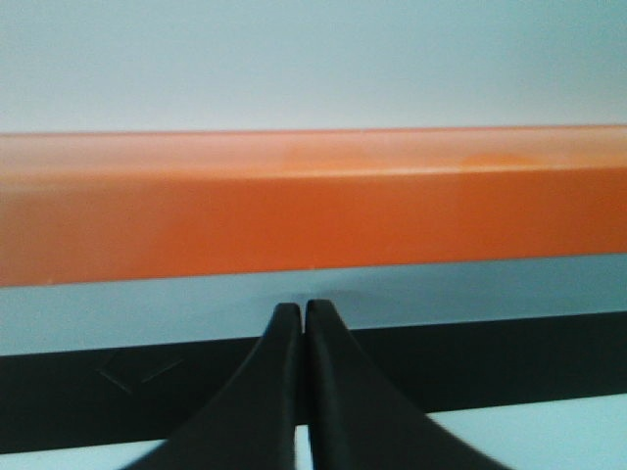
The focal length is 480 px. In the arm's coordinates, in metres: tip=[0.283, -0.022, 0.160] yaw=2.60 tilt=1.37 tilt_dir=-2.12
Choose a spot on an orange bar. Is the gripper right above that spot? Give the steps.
Orange bar: at (313, 201)
Where the gripper would land: (305, 337)
Offset right in the image ~ 0.000 m
Offset up in the image ~ -0.002 m
Image right, in the arm's axes = (cos(yaw), sin(yaw)) = (cos(2.60), sin(2.60)) = (-0.857, 0.516)
Image up, in the arm's axes = (-sin(yaw), cos(yaw)) = (-0.516, -0.857)
Move = offset right * image right + offset up * image up = 0.000 * (-0.857, 0.516) + (-0.002) * (-0.516, -0.857) = (0.001, 0.002) m
New position = tip + move = (0.283, -0.022) + (0.001, 0.002) = (0.284, -0.020) m
Distance to move = sqrt(0.001**2 + 0.002**2) = 0.002 m
Lined up (within 0.02 m)? 0.002 < 0.02, so yes
